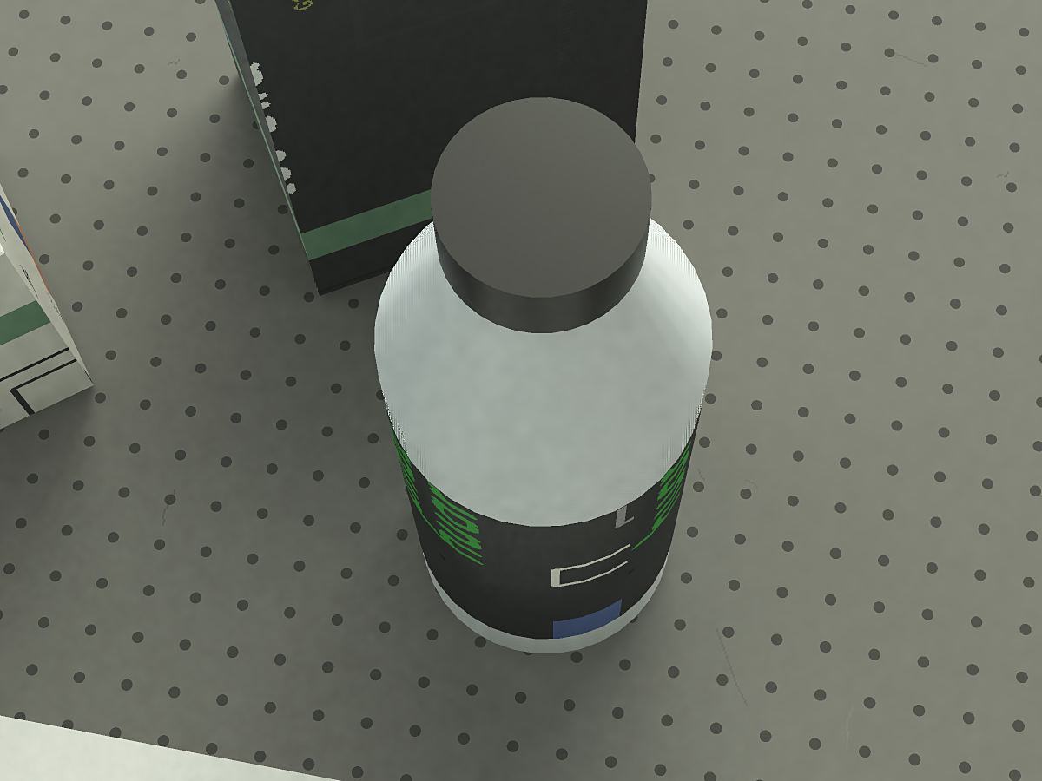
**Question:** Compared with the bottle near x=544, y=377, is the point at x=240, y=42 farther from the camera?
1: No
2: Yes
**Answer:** 2

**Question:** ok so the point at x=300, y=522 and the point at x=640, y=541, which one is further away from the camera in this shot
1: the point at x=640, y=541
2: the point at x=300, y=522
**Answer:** 2

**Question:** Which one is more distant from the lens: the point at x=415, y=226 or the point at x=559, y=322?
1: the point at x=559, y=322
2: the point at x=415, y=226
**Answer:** 2

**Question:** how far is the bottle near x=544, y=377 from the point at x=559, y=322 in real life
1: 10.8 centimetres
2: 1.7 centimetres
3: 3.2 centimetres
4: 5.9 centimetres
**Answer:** 2

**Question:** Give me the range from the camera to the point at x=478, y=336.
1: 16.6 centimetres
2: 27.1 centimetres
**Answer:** 2

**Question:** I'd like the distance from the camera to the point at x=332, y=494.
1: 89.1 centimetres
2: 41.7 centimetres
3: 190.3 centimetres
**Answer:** 2

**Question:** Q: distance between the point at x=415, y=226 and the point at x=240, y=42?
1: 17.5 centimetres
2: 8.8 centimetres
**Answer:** 2

